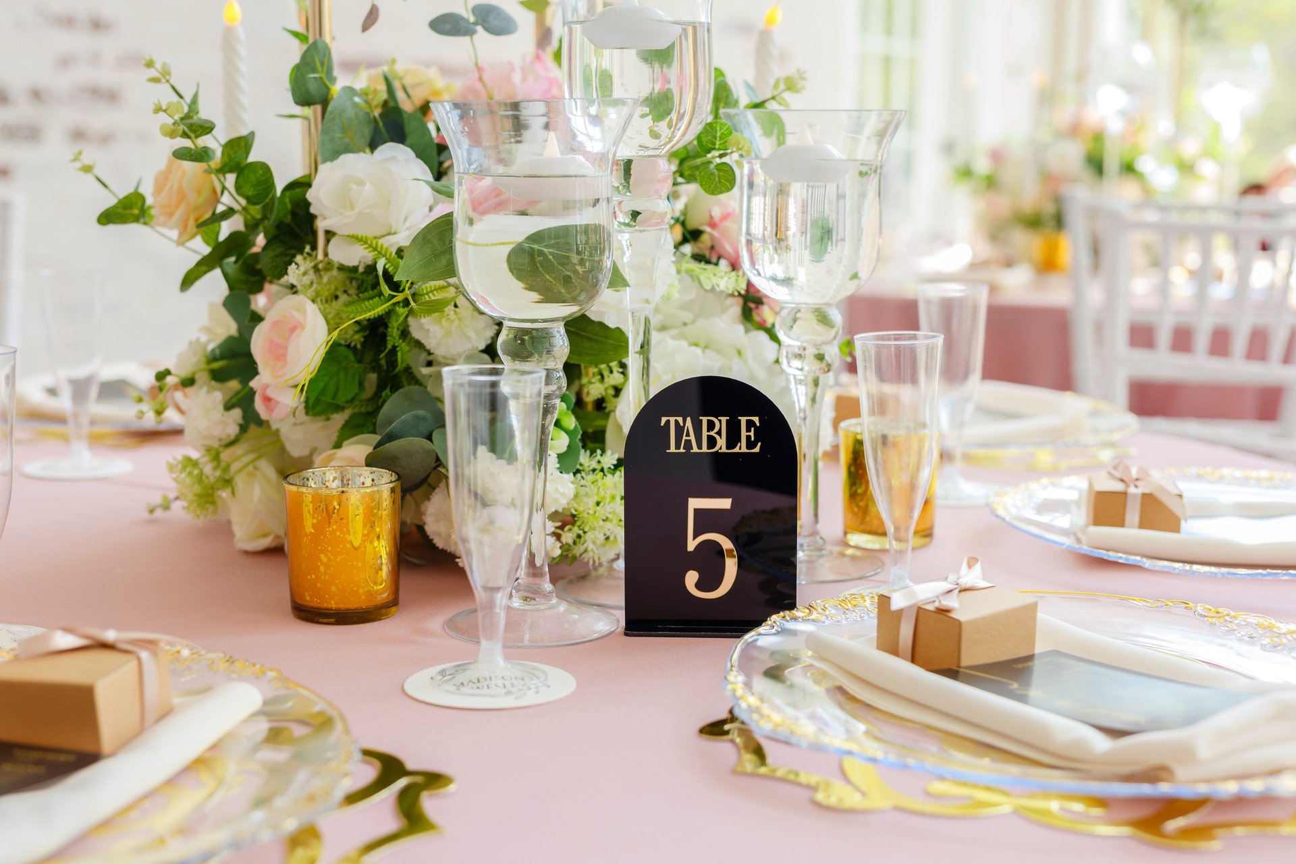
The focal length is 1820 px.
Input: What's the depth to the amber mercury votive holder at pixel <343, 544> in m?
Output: 0.987
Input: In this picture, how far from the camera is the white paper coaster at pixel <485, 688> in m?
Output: 0.890
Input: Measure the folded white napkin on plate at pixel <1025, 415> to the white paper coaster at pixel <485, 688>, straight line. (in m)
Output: 0.811
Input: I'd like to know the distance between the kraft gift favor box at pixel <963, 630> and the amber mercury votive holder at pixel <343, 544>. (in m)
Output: 0.339
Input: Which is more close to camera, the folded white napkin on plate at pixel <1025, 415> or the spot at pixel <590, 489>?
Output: spot at pixel <590, 489>
